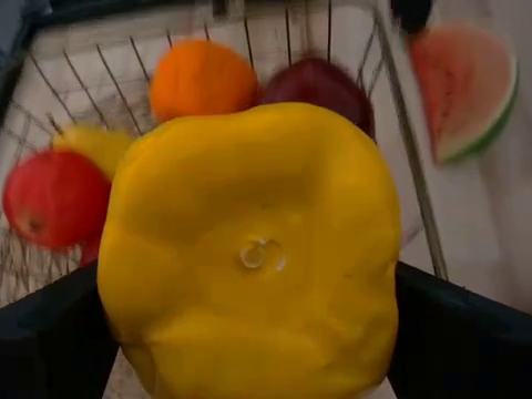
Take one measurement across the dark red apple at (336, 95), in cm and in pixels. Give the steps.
True span: about 6.1 cm
Edges: (274, 76), (371, 106)
Span in pixels = sqrt((371 - 274)^2 + (106 - 76)^2) = 102 px
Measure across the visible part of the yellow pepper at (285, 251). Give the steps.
True span: about 6.3 cm
Edges: (100, 251), (398, 251)
Span in pixels = 398 - 100 = 298 px
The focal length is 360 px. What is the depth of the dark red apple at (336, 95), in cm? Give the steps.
Depth = focal length * true span / span in pixels = 360 * 6.1 / 102 = 21.5 cm
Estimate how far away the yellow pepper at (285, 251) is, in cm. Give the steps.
Depth = focal length * true span / span in pixels = 360 * 6.3 / 298 = 7.6 cm
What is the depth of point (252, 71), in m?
0.241
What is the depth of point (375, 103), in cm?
35.4
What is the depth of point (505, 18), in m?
0.364
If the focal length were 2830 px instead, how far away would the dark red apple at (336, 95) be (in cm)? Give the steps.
Depth = focal length * true span / span in pixels = 2830 * 6.1 / 102 = 169.2 cm
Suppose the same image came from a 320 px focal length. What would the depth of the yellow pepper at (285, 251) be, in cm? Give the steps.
Depth = focal length * true span / span in pixels = 320 * 6.3 / 298 = 6.8 cm
